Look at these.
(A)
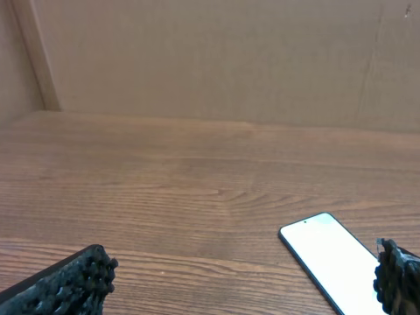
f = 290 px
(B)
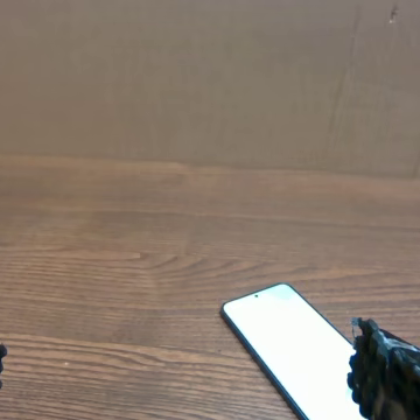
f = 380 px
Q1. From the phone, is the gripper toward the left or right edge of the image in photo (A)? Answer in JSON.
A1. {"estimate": "left"}

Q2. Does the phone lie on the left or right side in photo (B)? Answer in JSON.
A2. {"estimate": "right"}

